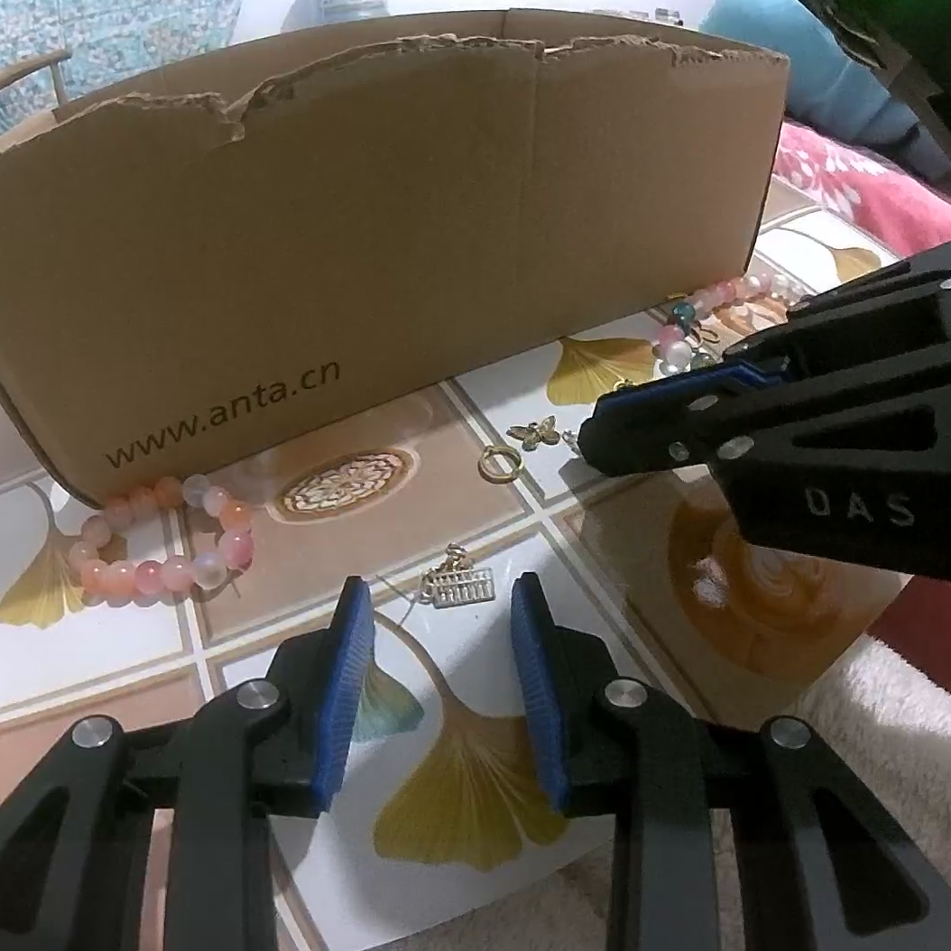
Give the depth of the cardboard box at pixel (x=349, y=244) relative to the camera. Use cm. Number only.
13.6
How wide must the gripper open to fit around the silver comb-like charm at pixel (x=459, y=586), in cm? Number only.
1.8
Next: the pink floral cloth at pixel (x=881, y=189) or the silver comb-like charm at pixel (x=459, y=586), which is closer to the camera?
silver comb-like charm
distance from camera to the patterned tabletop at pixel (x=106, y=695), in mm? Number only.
114
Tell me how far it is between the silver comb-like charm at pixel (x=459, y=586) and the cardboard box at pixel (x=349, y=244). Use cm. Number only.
9.2
